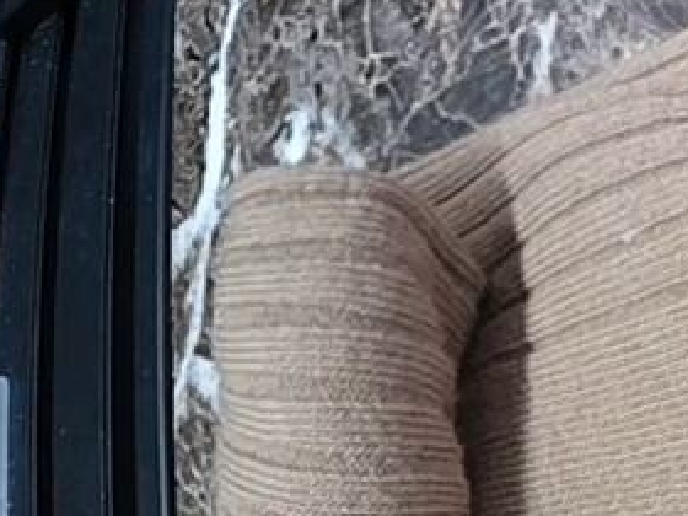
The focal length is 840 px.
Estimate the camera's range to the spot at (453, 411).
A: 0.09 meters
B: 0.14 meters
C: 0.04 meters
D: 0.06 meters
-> A
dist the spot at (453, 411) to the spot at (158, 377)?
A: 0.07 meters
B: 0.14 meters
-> A
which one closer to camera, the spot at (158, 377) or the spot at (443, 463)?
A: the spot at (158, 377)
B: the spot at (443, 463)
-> B
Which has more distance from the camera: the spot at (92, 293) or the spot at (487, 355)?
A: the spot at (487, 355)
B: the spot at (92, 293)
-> B
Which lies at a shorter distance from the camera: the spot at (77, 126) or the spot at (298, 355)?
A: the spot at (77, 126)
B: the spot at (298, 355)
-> B
